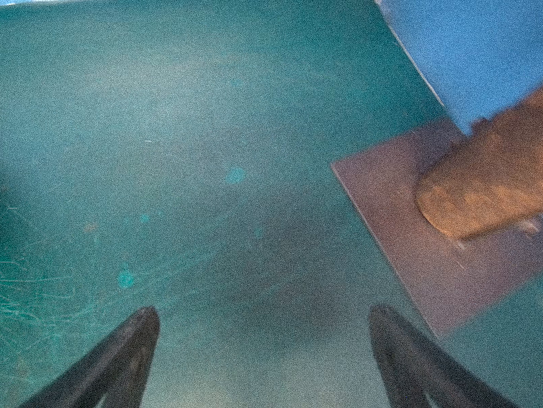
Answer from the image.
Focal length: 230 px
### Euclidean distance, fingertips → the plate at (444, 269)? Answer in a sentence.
The Euclidean distance from the gripper fingertips to the plate at (444, 269) is 178 mm.

